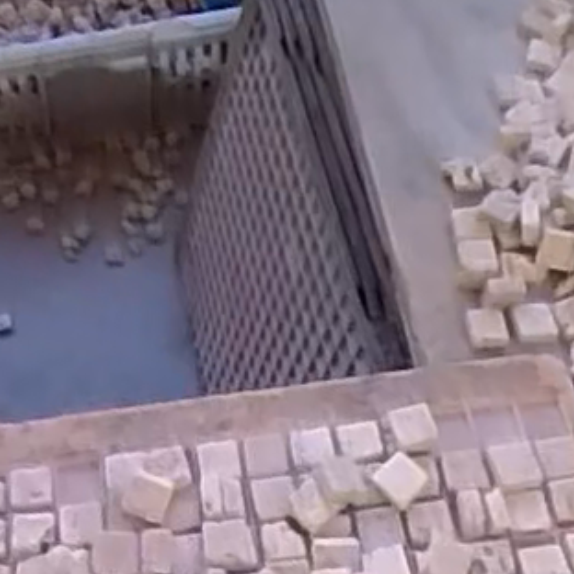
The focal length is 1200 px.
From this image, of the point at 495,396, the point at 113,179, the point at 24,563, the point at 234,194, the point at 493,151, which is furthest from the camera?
the point at 113,179

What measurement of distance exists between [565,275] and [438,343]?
5.9 cm

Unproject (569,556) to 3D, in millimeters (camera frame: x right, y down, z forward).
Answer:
(99, 95, 432)

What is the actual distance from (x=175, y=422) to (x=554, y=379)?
14.9 centimetres

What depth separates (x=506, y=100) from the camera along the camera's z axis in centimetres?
56.0

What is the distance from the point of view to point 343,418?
0.465m

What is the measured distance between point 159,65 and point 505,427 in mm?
699

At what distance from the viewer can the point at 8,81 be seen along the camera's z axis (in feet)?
3.374

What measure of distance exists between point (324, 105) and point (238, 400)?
332 millimetres

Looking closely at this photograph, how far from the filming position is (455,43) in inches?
22.62

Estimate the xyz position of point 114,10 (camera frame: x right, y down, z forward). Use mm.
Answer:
(-156, -252, 1079)

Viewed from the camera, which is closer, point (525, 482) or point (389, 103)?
point (525, 482)

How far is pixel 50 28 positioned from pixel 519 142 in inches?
23.84

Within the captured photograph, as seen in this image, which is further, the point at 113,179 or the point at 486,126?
the point at 113,179

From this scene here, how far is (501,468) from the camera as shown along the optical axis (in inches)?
17.56

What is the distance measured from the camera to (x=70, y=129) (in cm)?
112.8

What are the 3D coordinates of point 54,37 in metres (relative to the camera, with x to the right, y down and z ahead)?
(-0.201, -0.216, 1.022)

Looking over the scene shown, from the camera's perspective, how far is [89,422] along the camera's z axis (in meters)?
0.457

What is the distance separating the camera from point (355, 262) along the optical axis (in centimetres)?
70.0

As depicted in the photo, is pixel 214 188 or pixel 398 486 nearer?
pixel 398 486

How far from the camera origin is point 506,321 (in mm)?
494

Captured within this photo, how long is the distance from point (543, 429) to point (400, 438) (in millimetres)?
56

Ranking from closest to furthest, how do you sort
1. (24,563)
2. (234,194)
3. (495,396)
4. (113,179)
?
(24,563) → (495,396) → (234,194) → (113,179)
